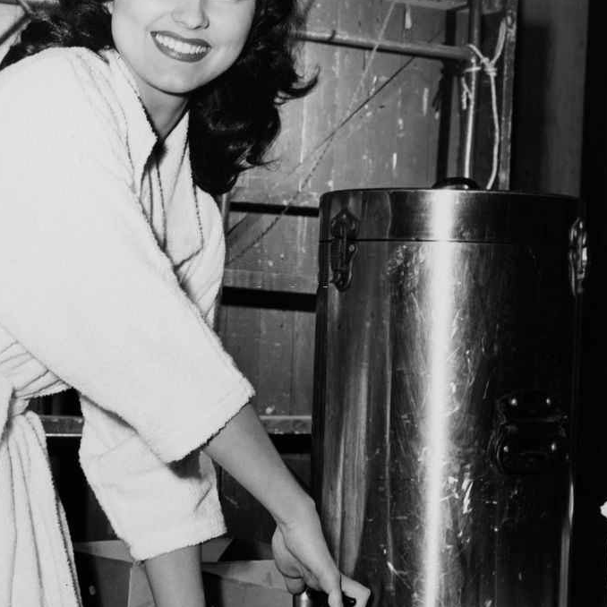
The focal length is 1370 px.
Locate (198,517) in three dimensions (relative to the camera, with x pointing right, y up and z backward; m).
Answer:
(-0.16, -0.32, -2.04)

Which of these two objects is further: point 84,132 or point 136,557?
point 136,557

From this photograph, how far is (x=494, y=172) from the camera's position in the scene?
15.5 ft

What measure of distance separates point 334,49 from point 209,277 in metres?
2.67

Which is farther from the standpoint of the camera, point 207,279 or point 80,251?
point 207,279

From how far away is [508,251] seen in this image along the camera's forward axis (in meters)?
2.11

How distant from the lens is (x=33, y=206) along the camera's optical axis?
1592mm

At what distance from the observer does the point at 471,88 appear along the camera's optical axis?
4.68m

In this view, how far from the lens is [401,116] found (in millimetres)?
4900

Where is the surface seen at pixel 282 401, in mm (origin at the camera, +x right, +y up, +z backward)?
(-75, -348, -4889)

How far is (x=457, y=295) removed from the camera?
210 centimetres

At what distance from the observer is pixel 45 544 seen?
1.87 metres

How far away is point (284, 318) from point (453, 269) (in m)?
2.80

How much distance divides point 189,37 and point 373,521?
82 centimetres

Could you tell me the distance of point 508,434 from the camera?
2114mm

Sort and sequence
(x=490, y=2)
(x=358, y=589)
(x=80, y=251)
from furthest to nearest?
(x=490, y=2)
(x=358, y=589)
(x=80, y=251)

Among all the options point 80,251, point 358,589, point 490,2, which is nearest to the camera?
point 80,251

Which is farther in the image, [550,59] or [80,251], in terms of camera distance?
[550,59]

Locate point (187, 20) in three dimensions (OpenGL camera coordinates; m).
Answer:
(-0.15, 0.37, -1.79)

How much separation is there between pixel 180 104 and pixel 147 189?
0.13m

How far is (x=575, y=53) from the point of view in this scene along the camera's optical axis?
204 inches

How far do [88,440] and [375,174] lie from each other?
9.57ft

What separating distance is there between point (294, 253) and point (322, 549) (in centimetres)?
308
